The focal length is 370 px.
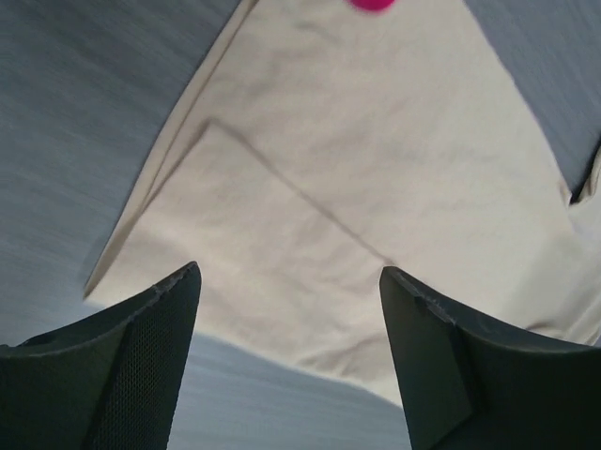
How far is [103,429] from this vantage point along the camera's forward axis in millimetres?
73

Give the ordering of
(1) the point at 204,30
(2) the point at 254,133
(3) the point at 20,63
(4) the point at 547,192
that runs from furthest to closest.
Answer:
1. (4) the point at 547,192
2. (2) the point at 254,133
3. (1) the point at 204,30
4. (3) the point at 20,63

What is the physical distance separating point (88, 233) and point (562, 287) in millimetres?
529

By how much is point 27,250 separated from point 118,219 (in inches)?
1.98

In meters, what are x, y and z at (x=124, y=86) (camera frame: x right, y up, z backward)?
(-0.097, 0.077, -0.200)

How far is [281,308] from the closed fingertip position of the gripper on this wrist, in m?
0.152

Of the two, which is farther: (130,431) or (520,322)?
(520,322)

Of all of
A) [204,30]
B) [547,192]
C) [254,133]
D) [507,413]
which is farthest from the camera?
[547,192]

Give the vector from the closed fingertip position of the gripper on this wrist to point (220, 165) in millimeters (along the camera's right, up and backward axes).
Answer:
(-49, 58, -87)

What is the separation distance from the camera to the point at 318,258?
0.959 feet

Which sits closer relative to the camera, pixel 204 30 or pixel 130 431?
pixel 130 431

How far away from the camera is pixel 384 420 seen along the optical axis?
40.2 cm

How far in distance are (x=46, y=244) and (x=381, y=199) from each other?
0.232 meters

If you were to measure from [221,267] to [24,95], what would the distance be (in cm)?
14.7

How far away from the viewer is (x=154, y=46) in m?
0.200

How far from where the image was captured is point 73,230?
8.36 inches

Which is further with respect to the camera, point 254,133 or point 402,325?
point 254,133

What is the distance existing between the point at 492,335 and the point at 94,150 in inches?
8.32

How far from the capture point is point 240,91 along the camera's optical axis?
22.7 centimetres

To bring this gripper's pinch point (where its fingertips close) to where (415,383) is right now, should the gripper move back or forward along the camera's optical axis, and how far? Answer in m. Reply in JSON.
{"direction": "back", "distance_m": 0.042}

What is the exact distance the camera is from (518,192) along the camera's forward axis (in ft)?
1.219

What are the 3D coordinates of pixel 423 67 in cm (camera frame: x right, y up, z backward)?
(9.2, 12.1, -27.6)

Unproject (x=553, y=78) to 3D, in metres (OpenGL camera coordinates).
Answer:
(0.235, 0.139, -0.339)

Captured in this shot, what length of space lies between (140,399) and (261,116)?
0.187 m

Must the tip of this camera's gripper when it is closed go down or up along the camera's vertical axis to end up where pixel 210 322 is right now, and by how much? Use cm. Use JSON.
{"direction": "down", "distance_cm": 5.2}

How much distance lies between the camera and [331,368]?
34.0cm

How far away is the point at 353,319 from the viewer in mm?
330
